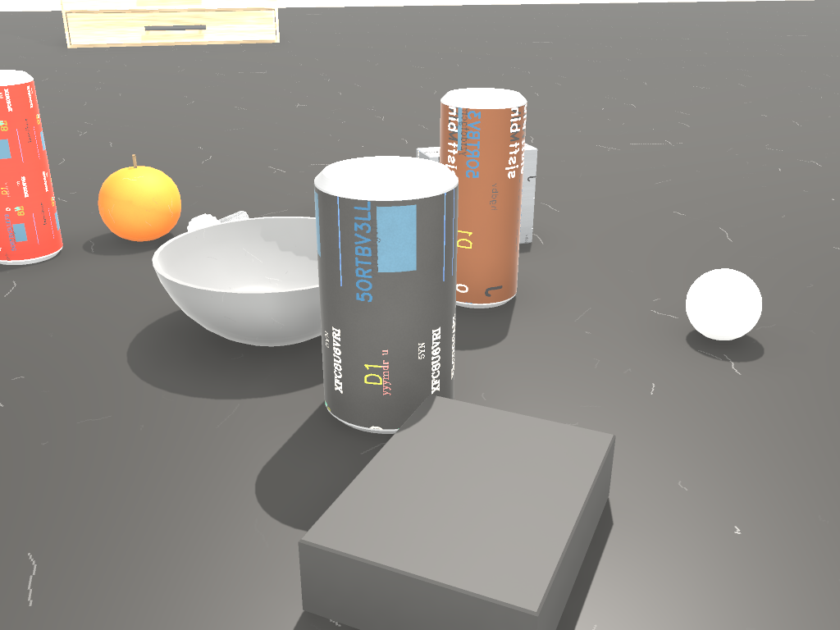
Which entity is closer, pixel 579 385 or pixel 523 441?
pixel 523 441

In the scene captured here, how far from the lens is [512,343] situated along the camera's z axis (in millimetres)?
494

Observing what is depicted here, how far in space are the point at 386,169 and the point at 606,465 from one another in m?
0.163

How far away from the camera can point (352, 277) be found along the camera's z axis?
1.205 ft

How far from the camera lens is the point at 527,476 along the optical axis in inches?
12.38

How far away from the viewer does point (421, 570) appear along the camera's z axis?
0.873 feet

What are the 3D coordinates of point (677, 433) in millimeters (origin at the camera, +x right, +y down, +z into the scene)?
(125, 57, 402)

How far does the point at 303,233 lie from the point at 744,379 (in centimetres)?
29.1

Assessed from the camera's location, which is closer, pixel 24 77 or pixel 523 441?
pixel 523 441

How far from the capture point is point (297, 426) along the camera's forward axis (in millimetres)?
406

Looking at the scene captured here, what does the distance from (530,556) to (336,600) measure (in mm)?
68

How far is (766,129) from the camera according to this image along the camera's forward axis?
1100 mm

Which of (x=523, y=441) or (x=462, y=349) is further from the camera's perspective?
(x=462, y=349)

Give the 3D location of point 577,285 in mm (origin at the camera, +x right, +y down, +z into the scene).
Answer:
(111, -21, 581)

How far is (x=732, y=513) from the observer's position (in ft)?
1.130

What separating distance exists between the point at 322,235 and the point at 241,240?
0.638ft

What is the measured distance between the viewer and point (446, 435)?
0.341m
